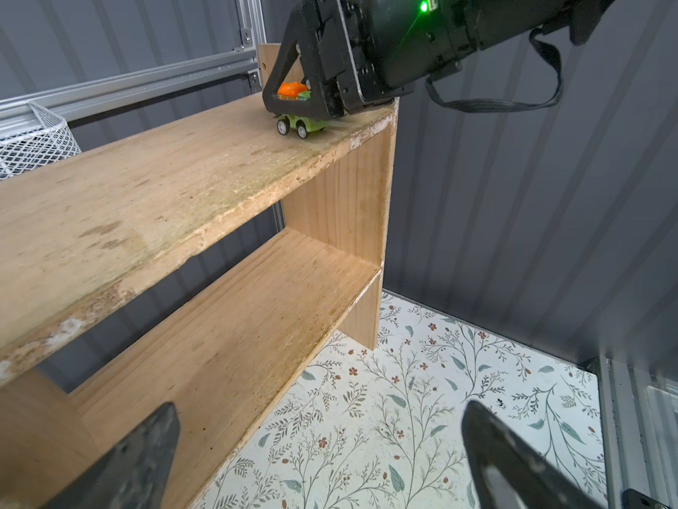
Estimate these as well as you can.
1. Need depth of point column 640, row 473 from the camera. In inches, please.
17.3 inches
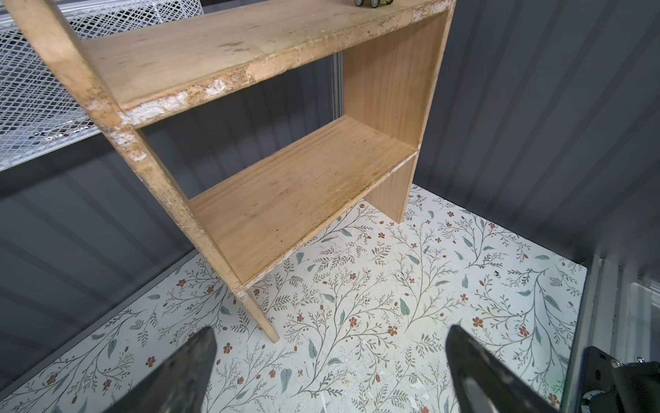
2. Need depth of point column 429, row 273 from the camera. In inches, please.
20.1 inches
